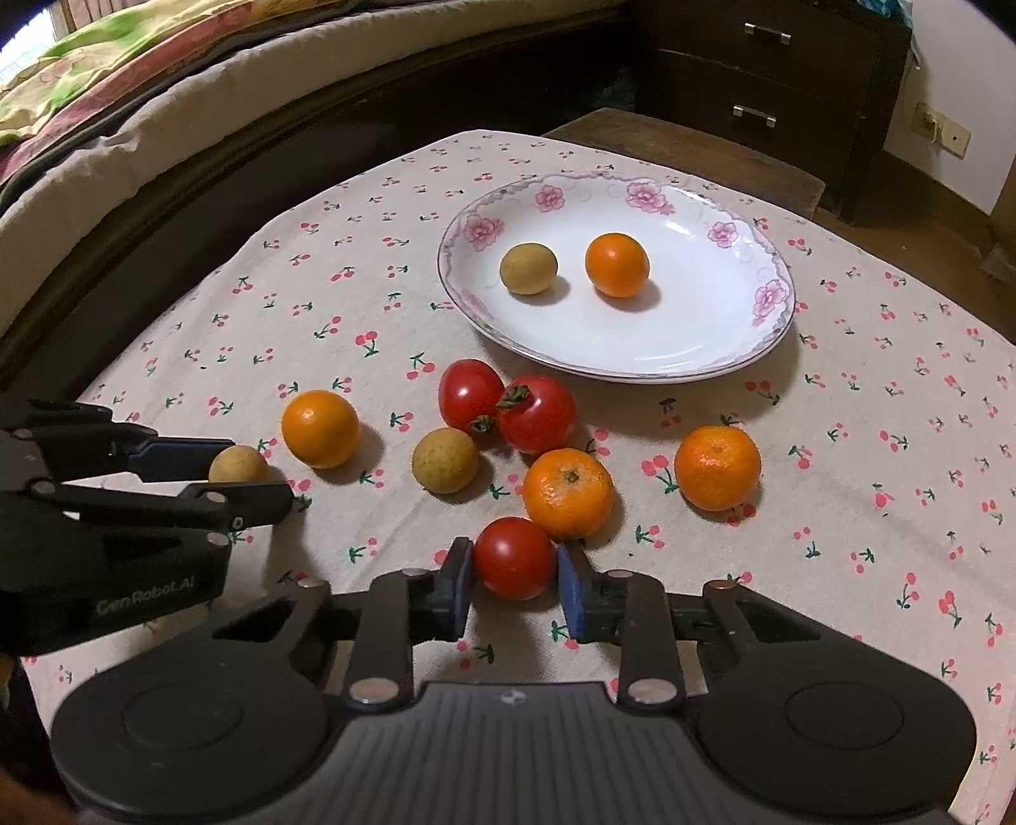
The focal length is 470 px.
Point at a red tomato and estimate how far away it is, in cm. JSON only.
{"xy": [513, 554], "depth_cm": 13.4}
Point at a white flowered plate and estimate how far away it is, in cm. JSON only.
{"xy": [714, 308], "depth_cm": 22.9}
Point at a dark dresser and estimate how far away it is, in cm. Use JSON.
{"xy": [799, 81], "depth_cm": 58.2}
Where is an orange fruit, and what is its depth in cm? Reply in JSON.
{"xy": [717, 462], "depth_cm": 16.1}
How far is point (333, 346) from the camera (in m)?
0.239
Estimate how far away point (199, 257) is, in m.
0.291
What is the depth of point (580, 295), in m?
0.241
